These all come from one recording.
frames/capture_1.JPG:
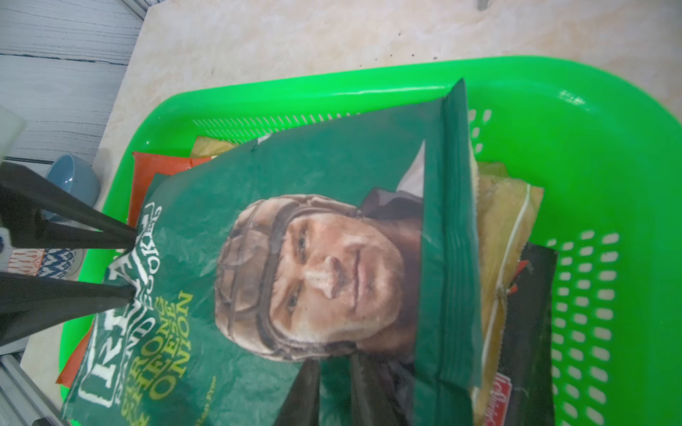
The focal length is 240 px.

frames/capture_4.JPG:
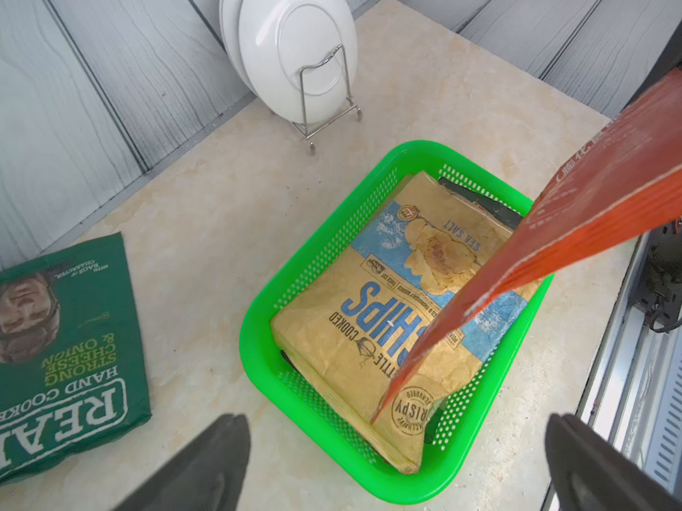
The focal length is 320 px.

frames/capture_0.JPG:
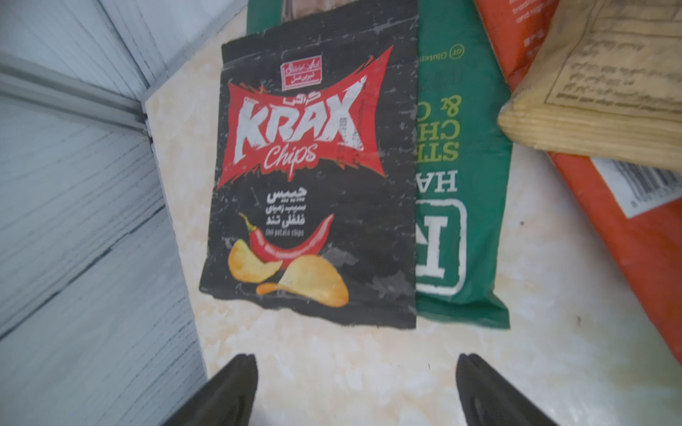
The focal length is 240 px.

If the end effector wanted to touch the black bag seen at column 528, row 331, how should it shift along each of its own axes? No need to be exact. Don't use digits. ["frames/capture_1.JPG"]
Right by eight centimetres, up by zero centimetres, forward by one centimetre.
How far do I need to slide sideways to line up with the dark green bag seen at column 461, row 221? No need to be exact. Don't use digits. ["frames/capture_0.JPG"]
Right by six centimetres.
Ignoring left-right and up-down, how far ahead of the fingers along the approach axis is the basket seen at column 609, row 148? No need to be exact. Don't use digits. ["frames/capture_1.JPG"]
Four centimetres.
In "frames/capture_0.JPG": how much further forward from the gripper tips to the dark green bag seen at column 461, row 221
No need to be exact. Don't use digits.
Six centimetres.
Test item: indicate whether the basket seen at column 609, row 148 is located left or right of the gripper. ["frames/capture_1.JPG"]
Right.
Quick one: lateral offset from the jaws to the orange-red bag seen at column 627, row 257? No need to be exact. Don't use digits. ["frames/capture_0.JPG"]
Right by twelve centimetres.
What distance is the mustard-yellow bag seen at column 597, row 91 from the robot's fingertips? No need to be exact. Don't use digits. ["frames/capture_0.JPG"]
Fourteen centimetres.
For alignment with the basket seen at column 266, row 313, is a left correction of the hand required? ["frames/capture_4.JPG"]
Yes.
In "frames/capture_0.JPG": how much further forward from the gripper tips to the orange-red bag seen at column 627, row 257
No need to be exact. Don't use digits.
Two centimetres.
